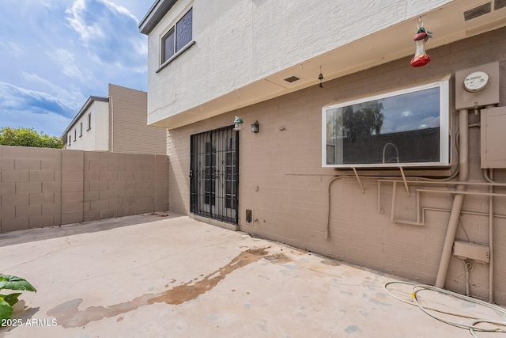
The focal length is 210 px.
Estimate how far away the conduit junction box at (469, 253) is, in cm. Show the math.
Opposite edges: (453, 249), (489, 255)
Real size: about 37.5 cm
Size in pixels = sqrt((489 - 453)^2 + (255 - 249)^2) = 36 px
Distance from the camera = focal length * real size / size in pixels = 210 * 37.5 / 36 = 218.8 cm
